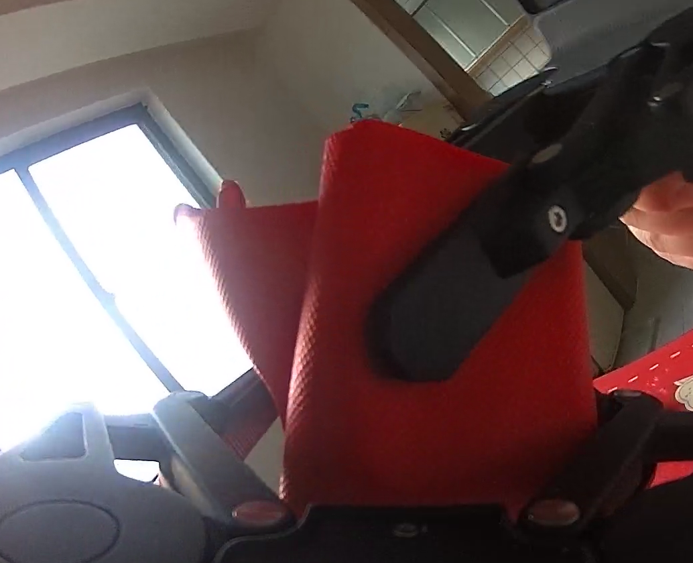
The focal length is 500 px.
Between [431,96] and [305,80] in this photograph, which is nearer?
[431,96]

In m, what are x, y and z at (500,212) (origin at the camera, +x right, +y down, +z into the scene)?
(0.028, -0.013, 0.089)

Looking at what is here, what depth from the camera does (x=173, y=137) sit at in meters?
2.459

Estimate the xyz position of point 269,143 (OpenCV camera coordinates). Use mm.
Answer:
(-433, -752, 2670)

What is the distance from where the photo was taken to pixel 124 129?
2348mm

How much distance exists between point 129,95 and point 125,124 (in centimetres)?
15.8

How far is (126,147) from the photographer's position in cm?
231.8

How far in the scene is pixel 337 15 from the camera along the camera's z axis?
2589 millimetres

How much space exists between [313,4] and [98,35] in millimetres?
1281

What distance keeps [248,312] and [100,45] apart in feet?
8.497

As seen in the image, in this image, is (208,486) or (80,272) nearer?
(208,486)

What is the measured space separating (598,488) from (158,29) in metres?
2.811

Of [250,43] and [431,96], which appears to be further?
[250,43]

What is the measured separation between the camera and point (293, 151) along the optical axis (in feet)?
8.949

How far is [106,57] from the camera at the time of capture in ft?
7.224

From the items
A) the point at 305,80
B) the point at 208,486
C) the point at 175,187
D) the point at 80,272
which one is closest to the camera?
the point at 208,486

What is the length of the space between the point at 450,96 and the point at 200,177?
1343 millimetres

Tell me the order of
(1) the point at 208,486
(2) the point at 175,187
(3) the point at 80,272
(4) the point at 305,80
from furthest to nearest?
(4) the point at 305,80 > (2) the point at 175,187 > (3) the point at 80,272 > (1) the point at 208,486

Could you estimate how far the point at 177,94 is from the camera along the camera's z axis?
2463 millimetres

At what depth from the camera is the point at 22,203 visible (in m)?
1.879

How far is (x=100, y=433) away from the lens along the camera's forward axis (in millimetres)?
81

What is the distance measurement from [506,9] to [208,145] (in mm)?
2536

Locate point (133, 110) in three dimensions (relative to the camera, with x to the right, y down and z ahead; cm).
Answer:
(-116.2, -88.2, 240.3)
